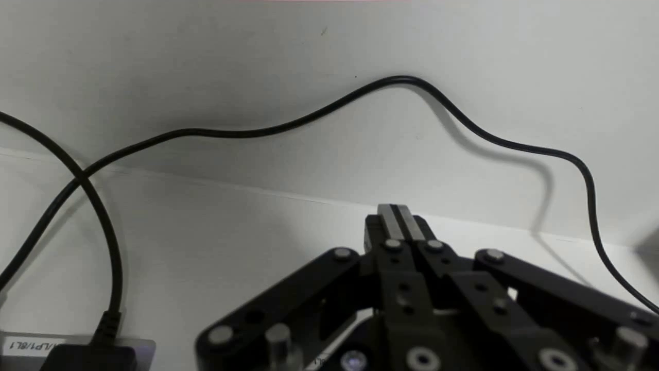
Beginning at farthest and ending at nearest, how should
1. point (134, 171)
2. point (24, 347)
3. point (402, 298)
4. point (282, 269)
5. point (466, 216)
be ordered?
point (466, 216)
point (134, 171)
point (282, 269)
point (24, 347)
point (402, 298)

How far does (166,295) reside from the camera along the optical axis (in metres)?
0.285

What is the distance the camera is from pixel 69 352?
0.222 metres

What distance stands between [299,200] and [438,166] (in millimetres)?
153

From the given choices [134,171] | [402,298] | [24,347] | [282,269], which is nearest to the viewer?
[402,298]

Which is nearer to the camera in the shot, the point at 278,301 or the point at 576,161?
the point at 278,301

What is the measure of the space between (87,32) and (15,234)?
174 millimetres

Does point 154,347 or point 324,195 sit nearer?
point 154,347

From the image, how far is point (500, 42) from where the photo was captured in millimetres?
273

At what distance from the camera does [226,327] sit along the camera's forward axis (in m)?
0.086

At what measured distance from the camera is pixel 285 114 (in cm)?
31.3

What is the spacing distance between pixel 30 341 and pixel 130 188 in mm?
145

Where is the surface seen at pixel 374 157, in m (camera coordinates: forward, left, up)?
(0.354, -0.051, 0.028)

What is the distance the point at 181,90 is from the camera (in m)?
0.293

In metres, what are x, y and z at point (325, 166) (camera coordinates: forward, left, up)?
(0.361, -0.001, 0.019)

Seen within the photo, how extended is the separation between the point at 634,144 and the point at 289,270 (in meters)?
0.366

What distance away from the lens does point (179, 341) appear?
0.265 m

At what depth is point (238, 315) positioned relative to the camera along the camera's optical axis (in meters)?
0.091

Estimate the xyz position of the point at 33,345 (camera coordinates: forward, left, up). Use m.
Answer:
(0.239, 0.197, -0.109)

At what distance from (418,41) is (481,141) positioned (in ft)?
0.425

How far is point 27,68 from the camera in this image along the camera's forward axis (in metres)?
0.274

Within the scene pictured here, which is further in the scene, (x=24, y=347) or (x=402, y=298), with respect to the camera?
(x=24, y=347)

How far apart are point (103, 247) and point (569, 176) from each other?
1.537 ft
